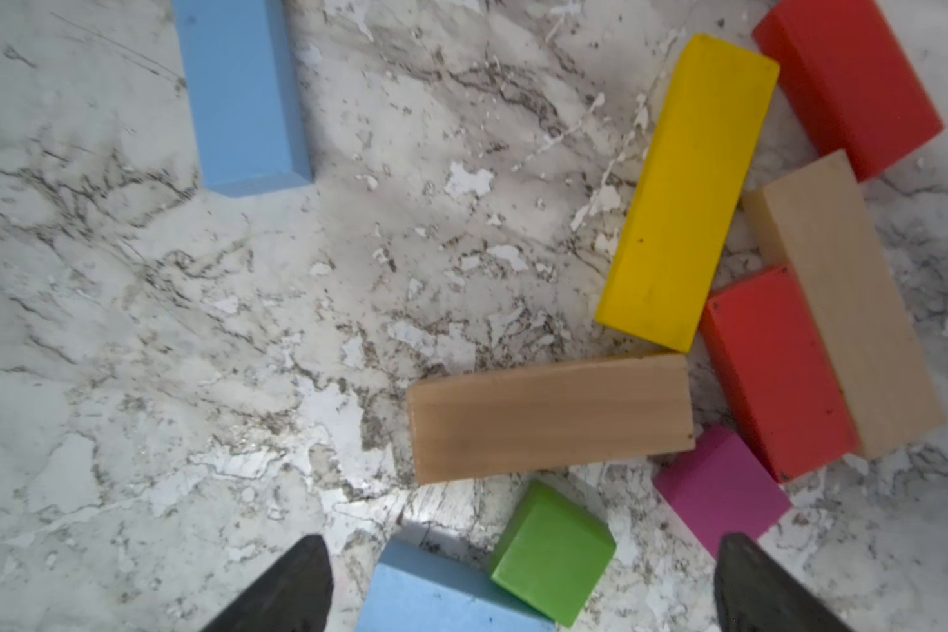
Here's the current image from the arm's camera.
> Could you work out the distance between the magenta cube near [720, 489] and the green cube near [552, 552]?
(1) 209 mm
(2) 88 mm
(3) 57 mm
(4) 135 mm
(3)
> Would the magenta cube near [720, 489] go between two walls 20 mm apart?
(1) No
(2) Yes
(1)
